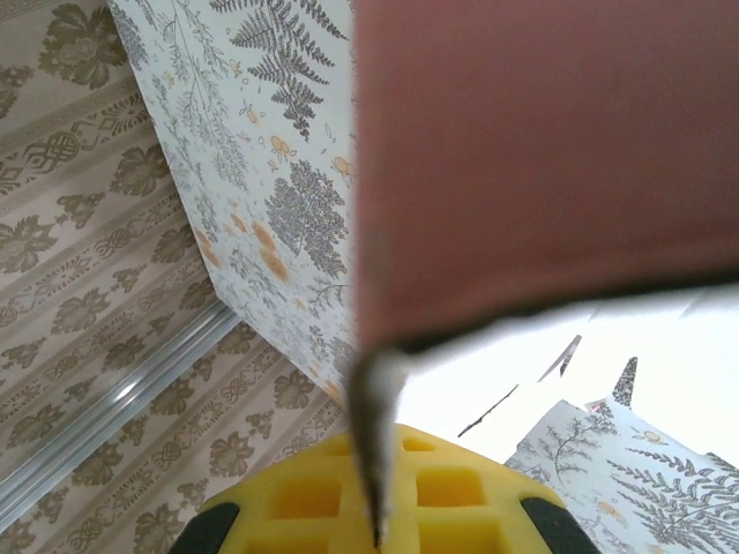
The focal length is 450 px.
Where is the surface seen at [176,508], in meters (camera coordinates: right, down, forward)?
(-0.287, 0.338, 0.651)

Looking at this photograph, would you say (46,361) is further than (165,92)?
Yes

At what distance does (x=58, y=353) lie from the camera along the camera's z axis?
54.7 cm

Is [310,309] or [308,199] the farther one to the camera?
[310,309]

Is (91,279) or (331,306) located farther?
(91,279)

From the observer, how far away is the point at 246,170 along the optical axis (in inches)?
14.15

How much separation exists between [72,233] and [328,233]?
296 mm

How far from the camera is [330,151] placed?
0.885 ft

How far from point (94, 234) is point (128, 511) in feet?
1.38

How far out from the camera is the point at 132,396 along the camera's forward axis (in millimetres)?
698

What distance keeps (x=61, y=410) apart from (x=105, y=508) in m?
0.16

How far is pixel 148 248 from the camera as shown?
56.0cm

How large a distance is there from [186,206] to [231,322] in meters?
0.32

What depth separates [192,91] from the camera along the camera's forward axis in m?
0.33

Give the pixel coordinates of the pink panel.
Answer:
(543,150)

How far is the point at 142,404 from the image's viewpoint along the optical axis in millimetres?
709

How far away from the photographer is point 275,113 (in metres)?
0.28

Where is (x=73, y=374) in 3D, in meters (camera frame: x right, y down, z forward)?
(-0.400, 0.131, 0.596)
